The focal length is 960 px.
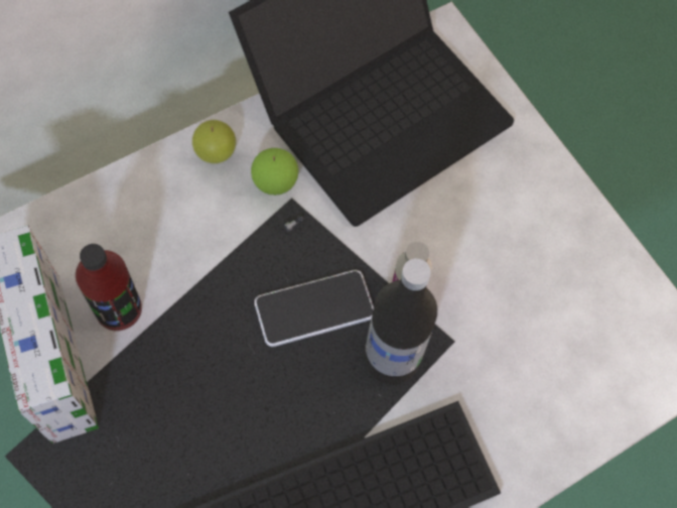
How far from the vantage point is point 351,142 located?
1420mm

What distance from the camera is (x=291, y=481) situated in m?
1.211

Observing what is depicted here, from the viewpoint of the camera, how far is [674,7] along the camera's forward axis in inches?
99.34

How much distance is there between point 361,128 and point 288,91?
12.1 cm

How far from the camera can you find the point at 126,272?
1.198 metres

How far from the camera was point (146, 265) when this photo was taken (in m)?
1.342

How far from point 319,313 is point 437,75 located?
43.1 centimetres

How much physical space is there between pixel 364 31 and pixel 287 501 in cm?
69.3

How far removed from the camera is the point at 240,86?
1659 mm

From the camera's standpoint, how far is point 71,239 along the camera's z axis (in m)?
1.354

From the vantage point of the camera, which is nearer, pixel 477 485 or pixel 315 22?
pixel 477 485

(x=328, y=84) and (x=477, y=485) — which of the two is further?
(x=328, y=84)

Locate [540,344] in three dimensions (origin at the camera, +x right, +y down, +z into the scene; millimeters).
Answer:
(278, 124, 1316)

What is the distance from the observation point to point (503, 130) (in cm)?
144.4

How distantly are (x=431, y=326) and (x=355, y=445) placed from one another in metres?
0.218

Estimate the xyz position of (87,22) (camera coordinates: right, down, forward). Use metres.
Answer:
(-0.344, -0.317, 1.320)

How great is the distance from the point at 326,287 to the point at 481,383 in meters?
0.248

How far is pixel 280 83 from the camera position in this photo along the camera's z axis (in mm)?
1401

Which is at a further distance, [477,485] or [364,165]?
[364,165]

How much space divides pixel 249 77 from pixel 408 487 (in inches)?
30.74

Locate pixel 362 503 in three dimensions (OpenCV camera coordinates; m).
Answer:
(0.030, 0.313, 1.203)
